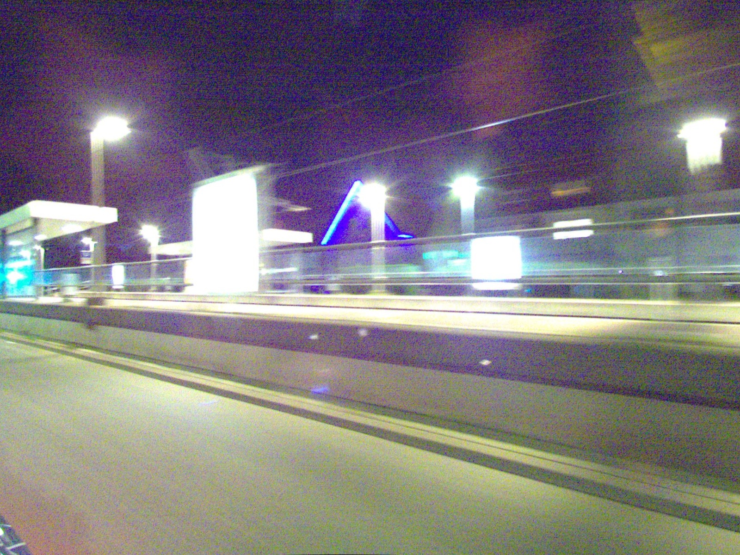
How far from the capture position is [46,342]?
36.1ft

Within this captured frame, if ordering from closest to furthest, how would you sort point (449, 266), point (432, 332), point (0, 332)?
point (432, 332) → point (0, 332) → point (449, 266)

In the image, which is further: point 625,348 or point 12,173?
point 12,173

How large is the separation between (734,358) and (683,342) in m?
0.30

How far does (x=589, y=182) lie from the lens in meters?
32.9

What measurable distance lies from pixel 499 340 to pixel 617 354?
909 millimetres

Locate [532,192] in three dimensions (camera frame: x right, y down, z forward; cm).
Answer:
(1203, -613, 3504)

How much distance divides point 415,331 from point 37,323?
492 inches

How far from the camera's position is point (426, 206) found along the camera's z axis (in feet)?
184

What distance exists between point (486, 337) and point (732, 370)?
1.69m

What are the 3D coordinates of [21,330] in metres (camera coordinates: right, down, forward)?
(-10.44, 1.54, 13.27)

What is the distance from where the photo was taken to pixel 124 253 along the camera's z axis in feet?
250

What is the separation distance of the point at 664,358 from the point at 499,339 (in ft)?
3.98

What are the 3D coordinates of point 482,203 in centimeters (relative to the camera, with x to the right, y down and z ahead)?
(907, -585, 3804)

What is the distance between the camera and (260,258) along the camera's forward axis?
6.74 meters

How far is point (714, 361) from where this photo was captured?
3246mm

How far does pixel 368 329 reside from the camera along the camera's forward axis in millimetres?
5080

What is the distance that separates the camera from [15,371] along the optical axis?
308 inches

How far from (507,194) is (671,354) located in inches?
1368

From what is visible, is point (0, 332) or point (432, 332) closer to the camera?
point (432, 332)

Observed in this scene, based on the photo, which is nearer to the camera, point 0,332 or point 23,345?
point 23,345

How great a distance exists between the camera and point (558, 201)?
33736mm

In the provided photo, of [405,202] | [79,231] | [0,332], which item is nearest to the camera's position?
[0,332]
